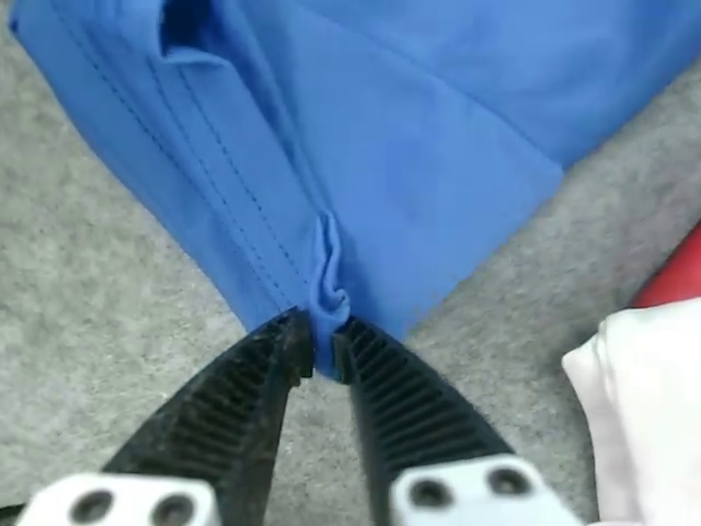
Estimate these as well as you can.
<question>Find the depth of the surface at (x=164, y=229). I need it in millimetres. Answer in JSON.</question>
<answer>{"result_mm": 146}</answer>
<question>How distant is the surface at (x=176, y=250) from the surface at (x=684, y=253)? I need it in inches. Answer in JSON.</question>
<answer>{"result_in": 6.1}</answer>
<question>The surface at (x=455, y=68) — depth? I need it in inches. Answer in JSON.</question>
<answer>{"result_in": 5.3}</answer>
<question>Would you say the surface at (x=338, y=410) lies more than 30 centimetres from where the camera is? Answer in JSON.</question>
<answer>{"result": false}</answer>
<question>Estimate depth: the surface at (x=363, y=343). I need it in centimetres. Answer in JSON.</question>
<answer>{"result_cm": 12.0}</answer>
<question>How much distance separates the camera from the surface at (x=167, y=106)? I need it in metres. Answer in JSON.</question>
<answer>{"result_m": 0.128}</answer>
